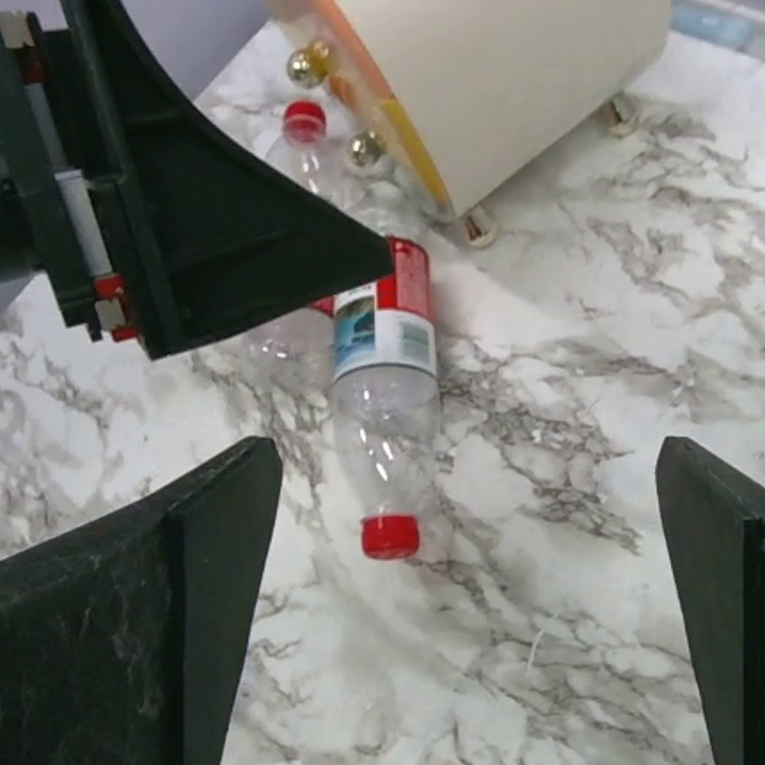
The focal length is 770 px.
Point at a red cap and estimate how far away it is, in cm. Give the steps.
Location: (391, 529)
Endpoints: (361, 537), (419, 537)
Span in the image = 419 - 361 = 58 px
True span: about 3.2 cm
Depth = focal length * true span / span in the image = 770 * 3.2 / 58 = 42.5 cm
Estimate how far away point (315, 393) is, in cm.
52.3
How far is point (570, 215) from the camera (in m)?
0.52
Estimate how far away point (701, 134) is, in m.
0.52
